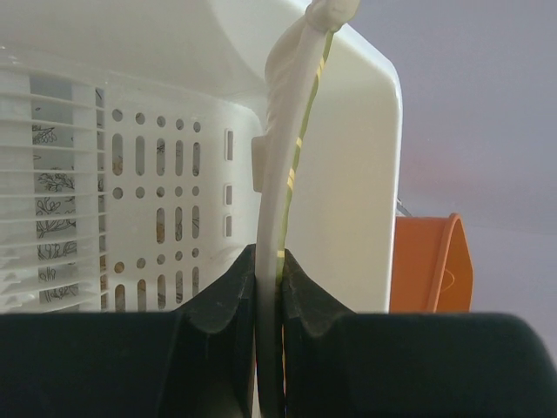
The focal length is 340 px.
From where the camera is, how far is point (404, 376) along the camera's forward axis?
3.0cm

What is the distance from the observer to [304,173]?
34.7 centimetres

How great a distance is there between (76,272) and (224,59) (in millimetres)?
179

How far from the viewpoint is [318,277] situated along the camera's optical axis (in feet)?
1.144

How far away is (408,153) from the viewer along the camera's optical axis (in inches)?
21.86

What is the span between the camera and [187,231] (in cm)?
30.8

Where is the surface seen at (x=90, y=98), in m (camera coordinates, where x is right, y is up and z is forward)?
(-0.123, 0.077, 0.231)

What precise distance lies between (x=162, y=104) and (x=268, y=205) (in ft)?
0.684

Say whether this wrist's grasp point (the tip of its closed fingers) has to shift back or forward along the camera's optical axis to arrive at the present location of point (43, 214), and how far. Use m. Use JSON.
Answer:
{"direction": "forward", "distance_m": 0.065}

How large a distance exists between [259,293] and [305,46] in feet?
0.246

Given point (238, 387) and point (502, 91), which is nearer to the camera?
point (238, 387)

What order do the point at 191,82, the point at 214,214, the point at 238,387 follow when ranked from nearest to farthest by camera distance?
the point at 238,387 → the point at 191,82 → the point at 214,214

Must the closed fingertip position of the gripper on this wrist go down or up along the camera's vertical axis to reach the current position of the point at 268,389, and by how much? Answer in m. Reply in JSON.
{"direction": "down", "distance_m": 0.037}

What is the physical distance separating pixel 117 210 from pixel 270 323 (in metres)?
0.192

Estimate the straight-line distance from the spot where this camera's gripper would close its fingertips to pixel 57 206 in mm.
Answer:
156

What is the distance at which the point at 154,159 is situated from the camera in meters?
0.275

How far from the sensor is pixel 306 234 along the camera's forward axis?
0.352 metres

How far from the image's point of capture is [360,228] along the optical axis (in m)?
0.321

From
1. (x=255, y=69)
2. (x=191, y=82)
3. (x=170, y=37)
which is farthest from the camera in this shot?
(x=191, y=82)

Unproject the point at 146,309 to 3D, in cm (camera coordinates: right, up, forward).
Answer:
(-10.4, -8.1, 28.3)

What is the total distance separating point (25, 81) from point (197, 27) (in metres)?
0.108

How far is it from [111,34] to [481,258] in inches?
38.76

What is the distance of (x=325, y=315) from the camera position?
0.248 feet

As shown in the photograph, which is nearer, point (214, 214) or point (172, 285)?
point (172, 285)

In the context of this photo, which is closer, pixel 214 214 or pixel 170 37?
pixel 170 37

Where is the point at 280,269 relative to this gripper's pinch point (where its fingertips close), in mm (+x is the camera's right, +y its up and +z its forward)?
(4, 0, -40)

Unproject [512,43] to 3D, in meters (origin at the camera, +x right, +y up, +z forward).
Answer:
(0.197, 0.139, 0.277)
